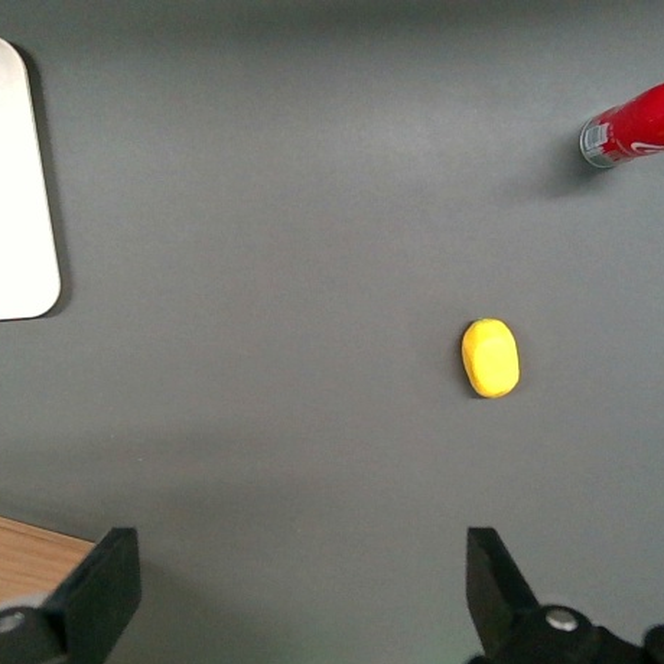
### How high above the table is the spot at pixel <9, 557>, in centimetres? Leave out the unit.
6.8

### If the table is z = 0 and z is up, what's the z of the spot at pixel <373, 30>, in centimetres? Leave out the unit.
0.0

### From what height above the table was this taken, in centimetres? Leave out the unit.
57.1

